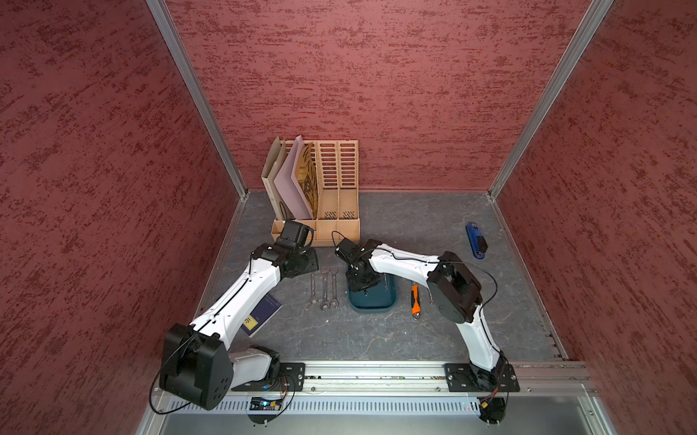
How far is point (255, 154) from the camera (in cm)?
111.5
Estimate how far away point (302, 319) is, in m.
0.866
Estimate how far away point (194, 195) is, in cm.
90.3
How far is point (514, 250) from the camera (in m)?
1.086
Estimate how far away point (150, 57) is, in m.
0.713
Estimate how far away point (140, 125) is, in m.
0.676
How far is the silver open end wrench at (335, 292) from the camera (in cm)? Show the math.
Edges: (335, 276), (335, 308)
Physical size ≈ 11.2 cm
Size in the image = 308 - 276 = 32 px
Focal length ≈ 260 px
Distance = focal length · physical size / size in the image = 260 · 11.2 / 32 = 91.0 cm
